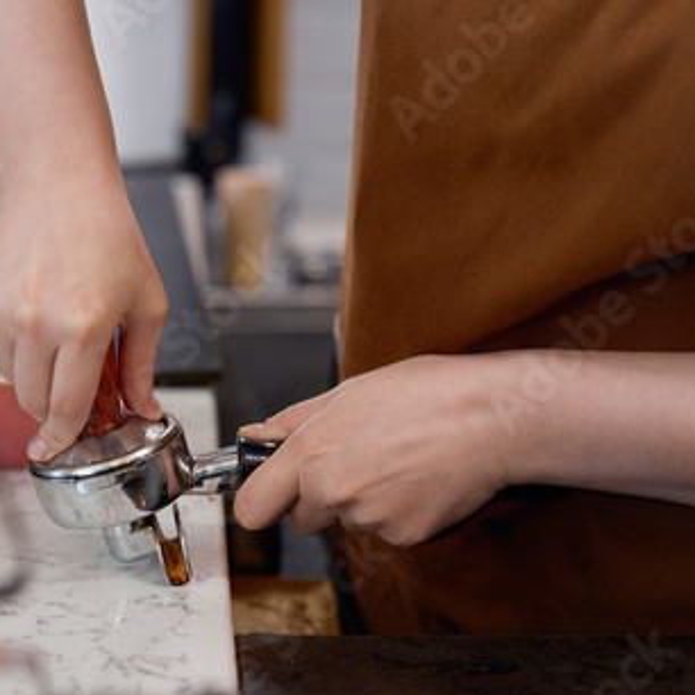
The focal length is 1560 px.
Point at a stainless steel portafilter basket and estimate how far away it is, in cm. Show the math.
Position in the image: (139, 487)
Edges: (39, 498), (275, 448)
Size in pixels = √((275 − 39)² + (498 − 448)²) = 241 px
Actual size ≈ 10.4 cm
Distance from the camera = focal length × actual size ÷ size in pixels = 1560 × 10.4 ÷ 241 = 67.3 cm
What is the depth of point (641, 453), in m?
0.663
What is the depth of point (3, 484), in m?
0.800
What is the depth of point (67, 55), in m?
0.682
